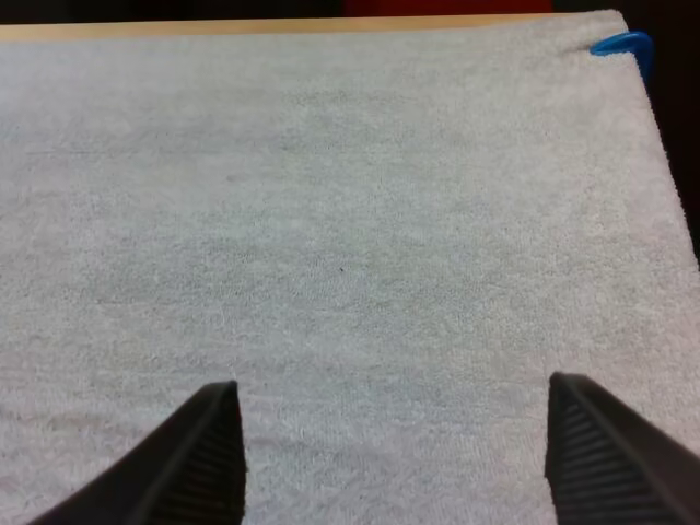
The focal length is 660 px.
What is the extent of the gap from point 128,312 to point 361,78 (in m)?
0.303

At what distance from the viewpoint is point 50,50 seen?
67.4cm

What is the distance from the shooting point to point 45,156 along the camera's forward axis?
1.800ft

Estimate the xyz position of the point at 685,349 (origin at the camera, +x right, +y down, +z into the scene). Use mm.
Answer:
(183, 43, 375)

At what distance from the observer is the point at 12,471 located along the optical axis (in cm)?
35.6

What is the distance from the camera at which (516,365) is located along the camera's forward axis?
378mm

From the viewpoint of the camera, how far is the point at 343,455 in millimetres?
348

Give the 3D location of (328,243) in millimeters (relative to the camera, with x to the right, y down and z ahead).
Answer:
(-20, -20, 460)

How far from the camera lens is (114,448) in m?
0.361

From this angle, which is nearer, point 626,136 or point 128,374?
point 128,374

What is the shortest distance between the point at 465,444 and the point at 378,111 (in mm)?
315

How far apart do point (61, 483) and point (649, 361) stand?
1.057ft

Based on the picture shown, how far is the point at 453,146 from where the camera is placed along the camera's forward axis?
0.524 meters

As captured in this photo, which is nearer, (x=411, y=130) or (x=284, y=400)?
(x=284, y=400)

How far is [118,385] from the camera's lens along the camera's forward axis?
390mm

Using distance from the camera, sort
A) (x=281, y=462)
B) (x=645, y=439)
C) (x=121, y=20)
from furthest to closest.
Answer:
(x=121, y=20), (x=281, y=462), (x=645, y=439)

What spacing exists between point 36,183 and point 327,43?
0.294 m

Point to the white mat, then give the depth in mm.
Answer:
(350,197), 491 mm
